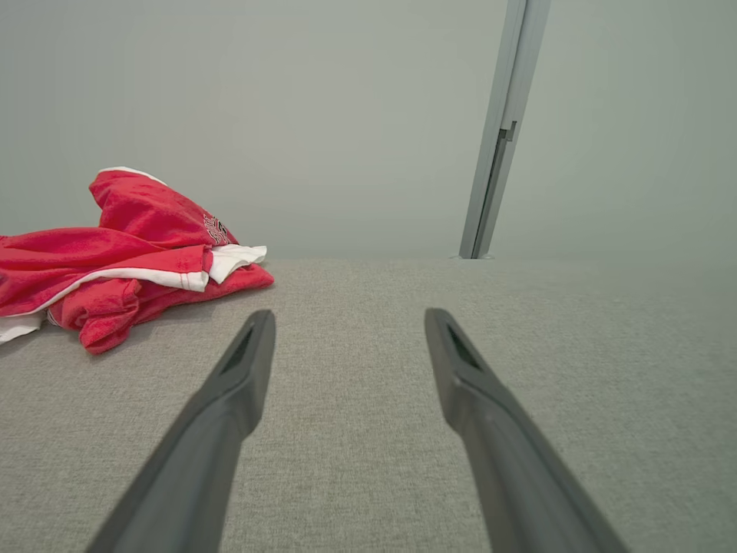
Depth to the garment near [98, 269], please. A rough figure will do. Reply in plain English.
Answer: The z-distance from the camera to the garment near [98, 269] is 30cm.
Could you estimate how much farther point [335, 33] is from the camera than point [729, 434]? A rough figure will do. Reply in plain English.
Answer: Relative to the camera, point [335, 33] is deeper than point [729, 434] by 36cm.
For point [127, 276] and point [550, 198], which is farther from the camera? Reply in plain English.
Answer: Looking at point [127, 276] and point [550, 198], the one further back is point [550, 198].
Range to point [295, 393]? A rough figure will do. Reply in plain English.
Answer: Along the camera's viewing axis, point [295, 393] is 25cm out.
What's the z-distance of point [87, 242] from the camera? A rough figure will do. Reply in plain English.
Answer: In camera coordinates, point [87, 242] has a depth of 32cm.
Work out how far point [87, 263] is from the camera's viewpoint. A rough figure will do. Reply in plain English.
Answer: The camera is separated from point [87, 263] by 31cm.
